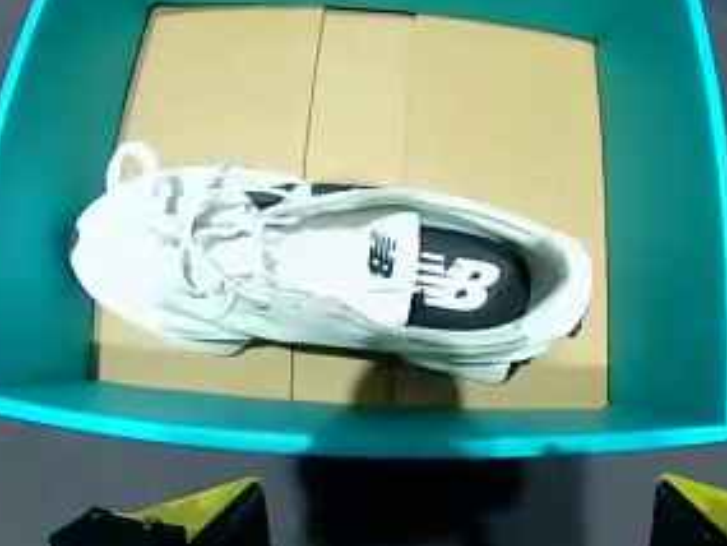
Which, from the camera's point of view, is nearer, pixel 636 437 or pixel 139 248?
pixel 636 437

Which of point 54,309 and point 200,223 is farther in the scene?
point 54,309

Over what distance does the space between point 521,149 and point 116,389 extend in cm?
31.0

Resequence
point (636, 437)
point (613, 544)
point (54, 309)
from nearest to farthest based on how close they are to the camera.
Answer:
point (636, 437) → point (54, 309) → point (613, 544)

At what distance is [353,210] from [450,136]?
0.139 meters

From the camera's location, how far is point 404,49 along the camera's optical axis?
37.0 centimetres

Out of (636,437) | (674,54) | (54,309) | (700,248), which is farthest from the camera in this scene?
(54,309)

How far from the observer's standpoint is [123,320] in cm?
34.0

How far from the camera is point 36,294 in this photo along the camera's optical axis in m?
0.269

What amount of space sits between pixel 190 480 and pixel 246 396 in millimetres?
73

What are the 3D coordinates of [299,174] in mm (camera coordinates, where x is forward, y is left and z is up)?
(355, 43, 65)

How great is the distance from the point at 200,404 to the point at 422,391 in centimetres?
13.8

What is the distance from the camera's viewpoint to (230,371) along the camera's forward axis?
33.3 centimetres

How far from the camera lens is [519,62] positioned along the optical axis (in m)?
0.369

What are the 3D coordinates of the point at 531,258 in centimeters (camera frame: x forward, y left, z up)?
(26.0, -8.3, 0.7)

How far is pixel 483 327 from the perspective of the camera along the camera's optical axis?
276 millimetres

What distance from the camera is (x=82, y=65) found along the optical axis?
0.961ft

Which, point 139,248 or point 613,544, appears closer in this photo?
point 139,248

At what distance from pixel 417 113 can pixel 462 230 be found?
12.6cm

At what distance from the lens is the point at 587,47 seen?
0.374m

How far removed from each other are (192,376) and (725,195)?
1.064 feet

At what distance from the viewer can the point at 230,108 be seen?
362mm

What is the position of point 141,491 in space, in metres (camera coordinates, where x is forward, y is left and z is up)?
(0.328, 0.157, -0.144)
